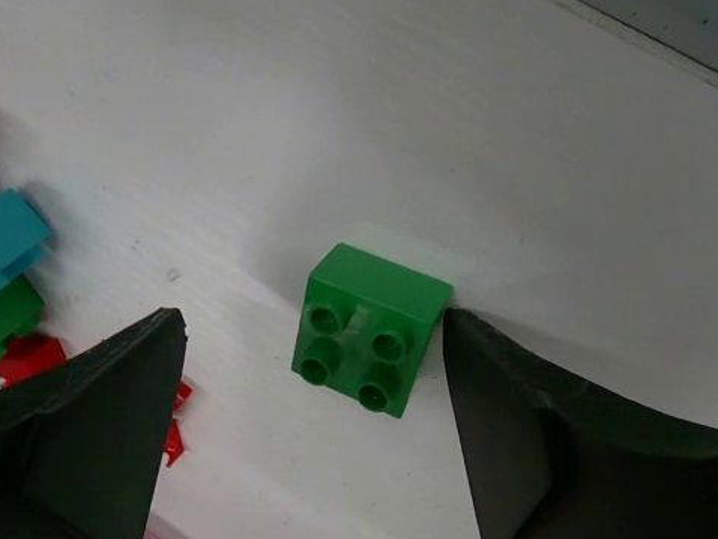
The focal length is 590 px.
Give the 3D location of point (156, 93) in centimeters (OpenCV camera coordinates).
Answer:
(-5.4, -4.7, 15.4)

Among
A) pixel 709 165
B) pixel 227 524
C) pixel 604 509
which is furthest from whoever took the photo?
pixel 227 524

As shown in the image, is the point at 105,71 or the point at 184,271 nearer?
the point at 105,71

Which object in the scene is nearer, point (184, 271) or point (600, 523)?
point (600, 523)

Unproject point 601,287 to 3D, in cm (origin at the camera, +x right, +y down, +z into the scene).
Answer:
(5.4, 0.4, 13.4)

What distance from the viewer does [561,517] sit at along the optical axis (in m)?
0.078

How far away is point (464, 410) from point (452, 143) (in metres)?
0.060

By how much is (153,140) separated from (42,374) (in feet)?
0.270

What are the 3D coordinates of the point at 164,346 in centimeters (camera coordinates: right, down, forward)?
(-4.6, 1.8, 13.7)

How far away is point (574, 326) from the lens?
0.141 meters

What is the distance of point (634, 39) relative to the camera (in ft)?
0.364

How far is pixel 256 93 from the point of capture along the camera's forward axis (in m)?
0.144

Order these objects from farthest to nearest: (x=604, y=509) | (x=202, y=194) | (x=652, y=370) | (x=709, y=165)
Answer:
(x=202, y=194) > (x=652, y=370) > (x=709, y=165) > (x=604, y=509)

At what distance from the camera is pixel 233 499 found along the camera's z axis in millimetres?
222

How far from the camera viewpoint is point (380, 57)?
0.129 metres

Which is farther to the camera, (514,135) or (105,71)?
(105,71)

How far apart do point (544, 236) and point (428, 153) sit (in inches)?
1.26

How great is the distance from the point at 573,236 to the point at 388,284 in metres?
0.043

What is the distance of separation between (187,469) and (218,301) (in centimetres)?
8.5

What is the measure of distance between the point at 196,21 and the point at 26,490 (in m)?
0.111

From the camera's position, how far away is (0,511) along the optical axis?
2.75 inches

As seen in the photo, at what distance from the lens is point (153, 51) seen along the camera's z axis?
0.149m

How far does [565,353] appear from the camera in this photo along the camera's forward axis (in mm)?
145
